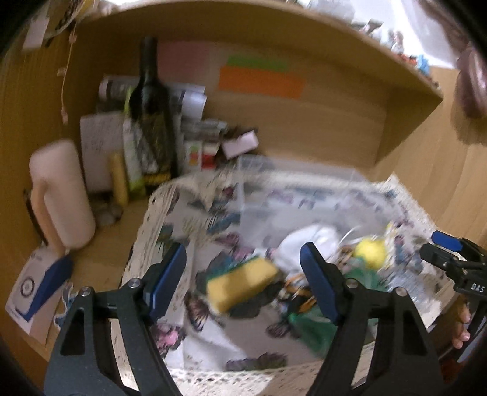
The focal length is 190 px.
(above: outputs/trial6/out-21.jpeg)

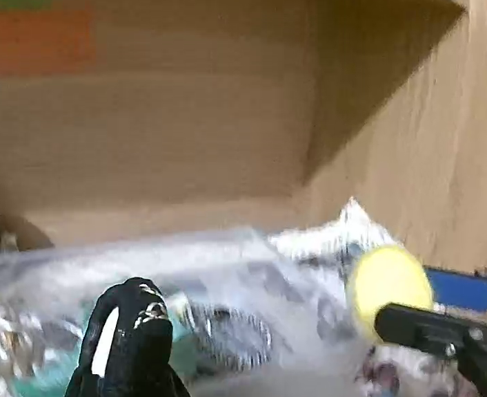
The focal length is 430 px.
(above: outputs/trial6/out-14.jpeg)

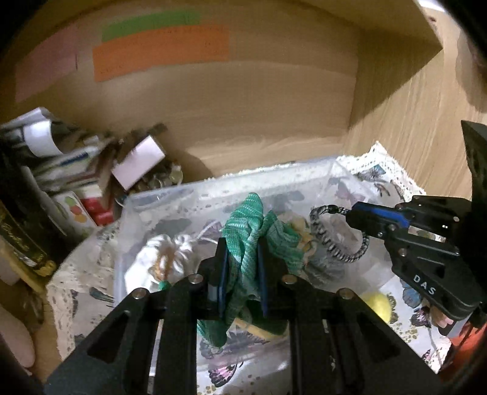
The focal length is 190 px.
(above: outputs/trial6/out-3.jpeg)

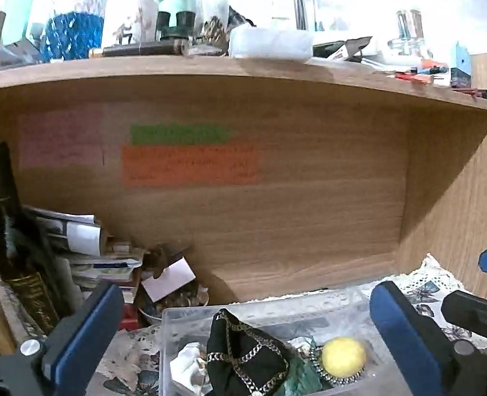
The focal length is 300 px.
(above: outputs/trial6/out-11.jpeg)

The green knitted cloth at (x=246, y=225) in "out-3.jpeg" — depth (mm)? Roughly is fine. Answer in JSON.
{"answer_mm": 125}
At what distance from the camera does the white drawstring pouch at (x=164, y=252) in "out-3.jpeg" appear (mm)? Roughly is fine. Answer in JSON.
{"answer_mm": 125}
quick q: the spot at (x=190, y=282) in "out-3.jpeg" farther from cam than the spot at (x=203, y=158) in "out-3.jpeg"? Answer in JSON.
{"answer": false}
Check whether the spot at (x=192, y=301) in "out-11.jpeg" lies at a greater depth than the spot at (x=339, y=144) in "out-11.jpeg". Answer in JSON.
{"answer": false}
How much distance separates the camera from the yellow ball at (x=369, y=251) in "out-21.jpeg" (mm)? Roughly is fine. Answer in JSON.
{"answer_mm": 180}
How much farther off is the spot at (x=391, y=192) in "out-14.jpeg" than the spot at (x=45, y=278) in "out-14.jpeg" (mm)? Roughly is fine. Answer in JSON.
{"answer_mm": 157}
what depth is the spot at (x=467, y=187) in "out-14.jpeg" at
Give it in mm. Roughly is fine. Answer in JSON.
{"answer_mm": 426}
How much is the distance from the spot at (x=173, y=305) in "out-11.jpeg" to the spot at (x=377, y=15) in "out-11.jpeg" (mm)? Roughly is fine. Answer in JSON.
{"answer_mm": 643}
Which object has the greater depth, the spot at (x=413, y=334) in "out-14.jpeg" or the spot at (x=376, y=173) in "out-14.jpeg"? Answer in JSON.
{"answer": "spot at (x=376, y=173) in \"out-14.jpeg\""}
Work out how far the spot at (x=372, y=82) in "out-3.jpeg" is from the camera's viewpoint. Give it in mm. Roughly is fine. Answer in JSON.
{"answer_mm": 285}
